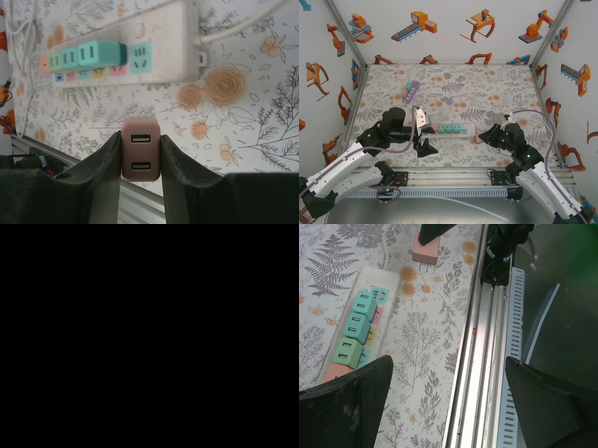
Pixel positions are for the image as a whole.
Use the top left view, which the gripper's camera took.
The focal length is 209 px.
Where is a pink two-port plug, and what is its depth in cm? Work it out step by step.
Pixel: (141, 157)
Endpoints: (140, 116), (141, 181)
Size in pixels = sqrt((141 - 140)^2 + (181 - 116)^2) = 65 px
Actual size: about 4.2 cm
Depth = focal length * actual size / size in pixels = 209 * 4.2 / 65 = 13.5 cm
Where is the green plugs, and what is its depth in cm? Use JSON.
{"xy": [86, 54], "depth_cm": 23.7}
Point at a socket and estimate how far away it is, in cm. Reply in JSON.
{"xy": [141, 56], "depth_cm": 24.0}
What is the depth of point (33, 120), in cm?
58.5
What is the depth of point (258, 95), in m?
0.189
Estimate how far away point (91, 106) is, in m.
0.377
